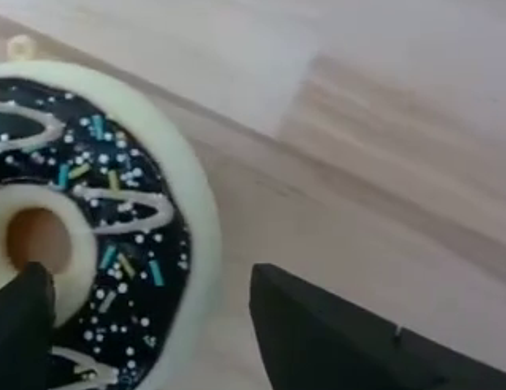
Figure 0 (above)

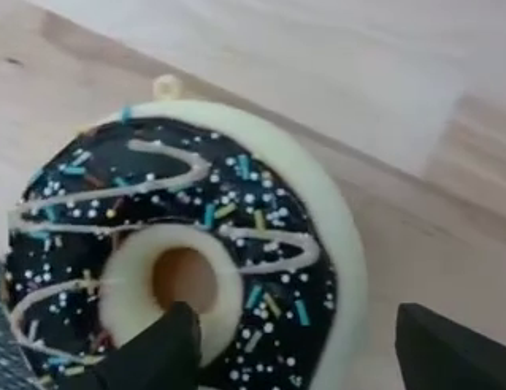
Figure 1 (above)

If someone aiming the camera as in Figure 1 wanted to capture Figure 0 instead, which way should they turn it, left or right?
Right
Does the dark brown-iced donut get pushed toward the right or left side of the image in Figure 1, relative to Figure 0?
Right
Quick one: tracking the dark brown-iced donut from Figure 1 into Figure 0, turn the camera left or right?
Left
